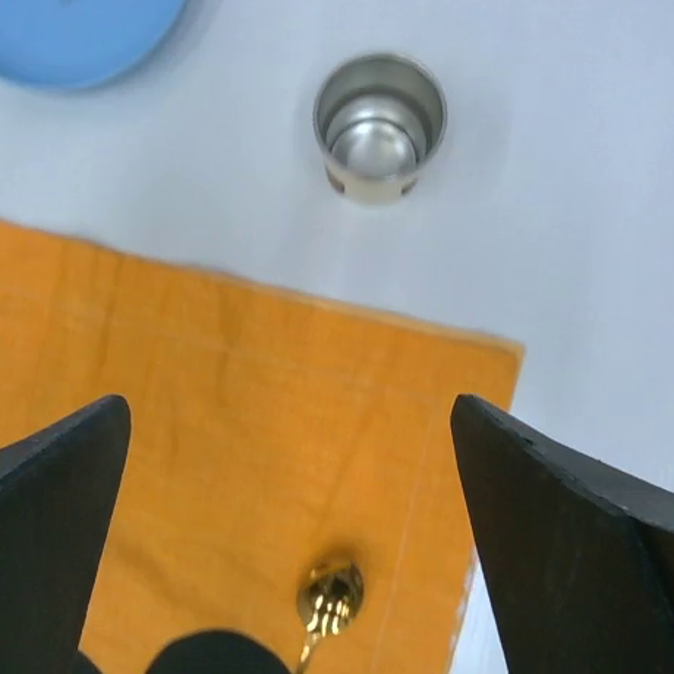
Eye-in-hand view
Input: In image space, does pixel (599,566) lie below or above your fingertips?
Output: Below
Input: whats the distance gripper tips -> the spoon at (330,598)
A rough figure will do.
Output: 11 in
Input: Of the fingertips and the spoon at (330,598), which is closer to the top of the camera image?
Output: The fingertips
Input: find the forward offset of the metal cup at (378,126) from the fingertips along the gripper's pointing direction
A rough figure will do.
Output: 12 in
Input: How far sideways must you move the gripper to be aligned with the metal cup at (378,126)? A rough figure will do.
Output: Right by 2 in
